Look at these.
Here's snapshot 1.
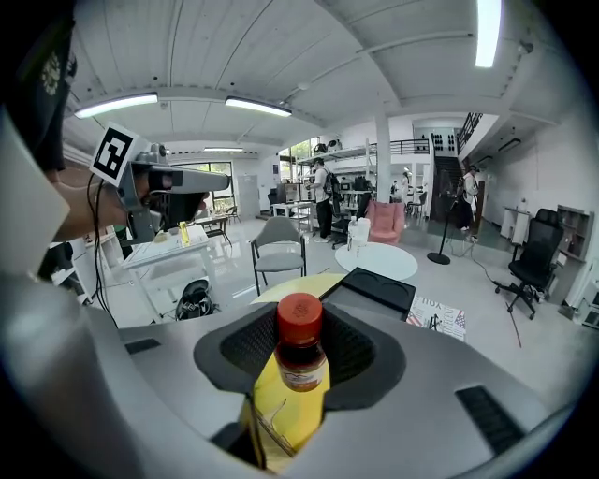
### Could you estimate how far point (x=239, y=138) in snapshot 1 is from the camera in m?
The depth is 3.53 m.

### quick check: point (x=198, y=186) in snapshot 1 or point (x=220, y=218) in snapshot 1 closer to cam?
point (x=198, y=186) in snapshot 1

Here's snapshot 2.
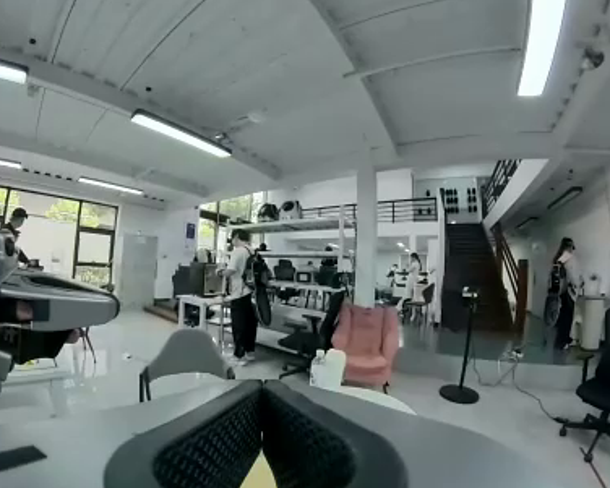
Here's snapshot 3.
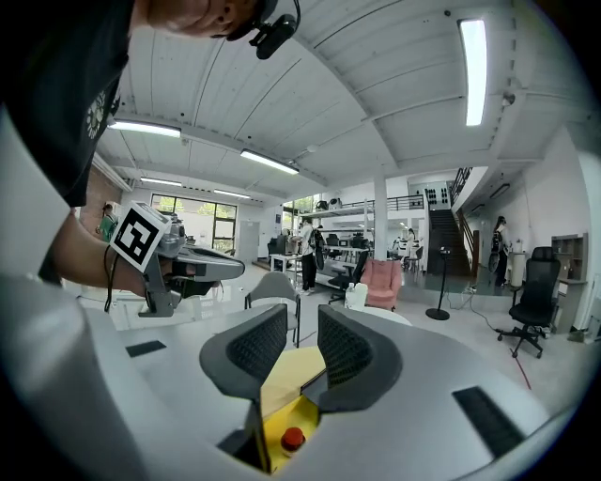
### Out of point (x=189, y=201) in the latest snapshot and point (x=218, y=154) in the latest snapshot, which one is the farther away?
The more distant is point (x=189, y=201) in the latest snapshot.

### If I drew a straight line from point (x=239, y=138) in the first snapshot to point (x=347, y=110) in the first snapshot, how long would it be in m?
roughly 3.05 m

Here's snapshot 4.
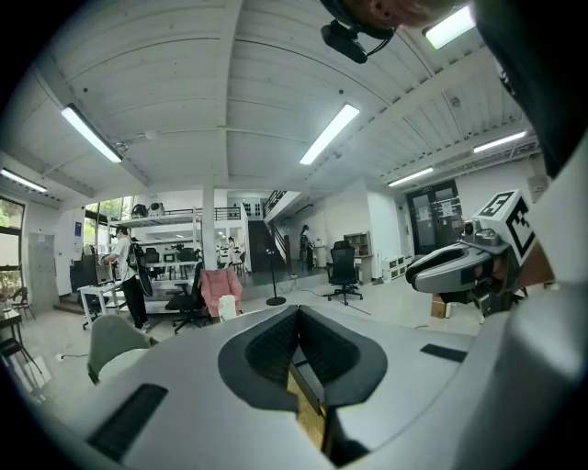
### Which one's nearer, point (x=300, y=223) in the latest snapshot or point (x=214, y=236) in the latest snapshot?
I'd say point (x=214, y=236) in the latest snapshot.

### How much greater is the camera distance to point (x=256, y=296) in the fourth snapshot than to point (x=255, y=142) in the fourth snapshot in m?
My estimate is 0.99 m.

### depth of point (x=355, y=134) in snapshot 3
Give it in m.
About 1.96 m.

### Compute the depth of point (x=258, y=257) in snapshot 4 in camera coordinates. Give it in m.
Approximately 5.22 m.

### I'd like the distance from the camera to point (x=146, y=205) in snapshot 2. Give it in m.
It's 4.99 m away.

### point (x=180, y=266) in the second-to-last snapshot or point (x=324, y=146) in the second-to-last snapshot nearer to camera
Point (x=180, y=266) in the second-to-last snapshot.

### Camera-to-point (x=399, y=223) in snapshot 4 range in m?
Approximately 3.99 m.

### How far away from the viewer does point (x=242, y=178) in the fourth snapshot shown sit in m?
It's roughly 2.99 m from the lens.

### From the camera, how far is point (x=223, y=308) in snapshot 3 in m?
2.14 m.

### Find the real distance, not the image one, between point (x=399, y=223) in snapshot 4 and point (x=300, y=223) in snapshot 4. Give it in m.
My estimate is 3.78 m.

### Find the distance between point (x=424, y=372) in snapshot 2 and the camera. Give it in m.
Estimated at 2.73 m.

